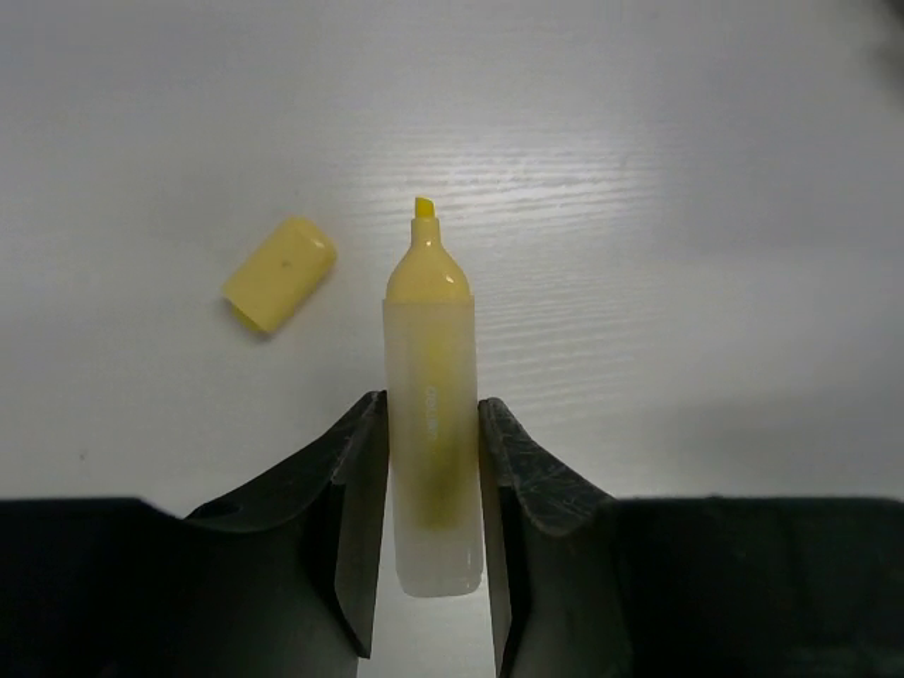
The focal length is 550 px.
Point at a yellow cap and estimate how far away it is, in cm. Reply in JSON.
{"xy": [293, 260], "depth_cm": 19.6}
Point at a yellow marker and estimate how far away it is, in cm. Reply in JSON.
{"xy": [428, 307], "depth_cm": 12.7}
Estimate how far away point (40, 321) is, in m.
0.194
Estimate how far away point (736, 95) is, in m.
0.241
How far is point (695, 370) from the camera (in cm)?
23.5
